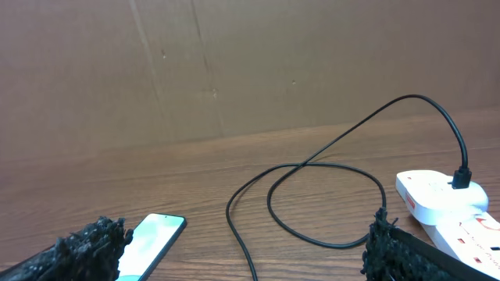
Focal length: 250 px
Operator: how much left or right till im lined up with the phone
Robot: Best guess: 0.133 m left.
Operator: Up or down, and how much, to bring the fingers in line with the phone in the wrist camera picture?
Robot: A correction of 0.207 m down.
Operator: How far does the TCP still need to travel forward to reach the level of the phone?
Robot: I'd say 0.206 m.
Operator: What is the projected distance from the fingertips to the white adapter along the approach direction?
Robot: 0.136 m forward.
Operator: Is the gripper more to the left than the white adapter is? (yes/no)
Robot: yes
